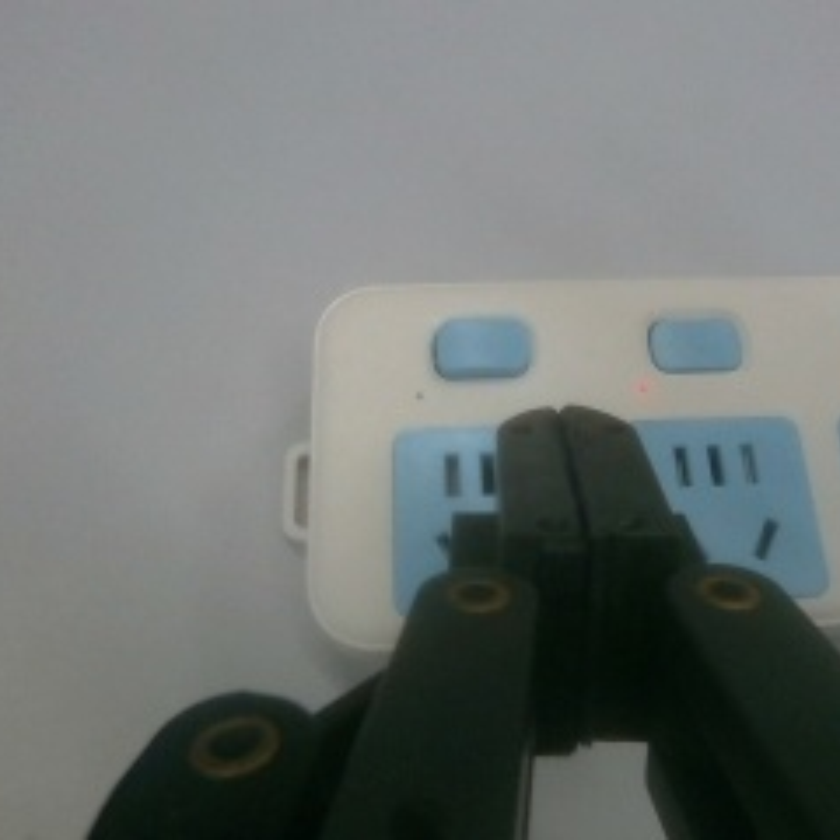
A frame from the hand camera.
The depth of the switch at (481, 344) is 14.6cm.
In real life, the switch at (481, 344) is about 1.8cm long.
